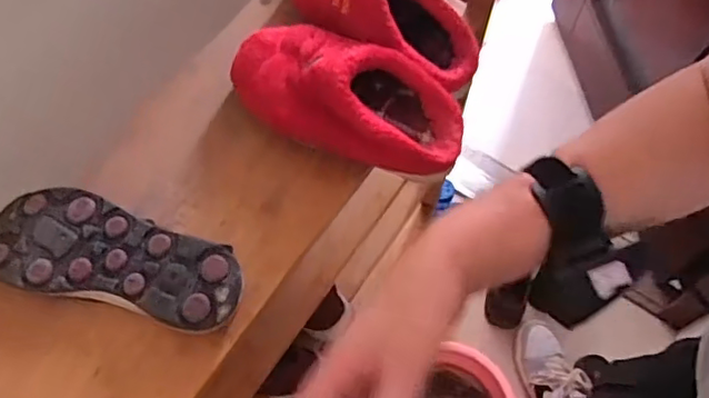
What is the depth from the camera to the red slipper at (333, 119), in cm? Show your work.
Edge pixels: (232, 64), (463, 133)
Physical span parallel to the image plane ≈ 23.9 cm
Apparent span = √((463 − 232)² + (133 − 64)²) = 241 px
Focal length ≈ 650 px
Distance = focal length × physical span / apparent span = 650 × 23.9 / 241 = 64.5 cm
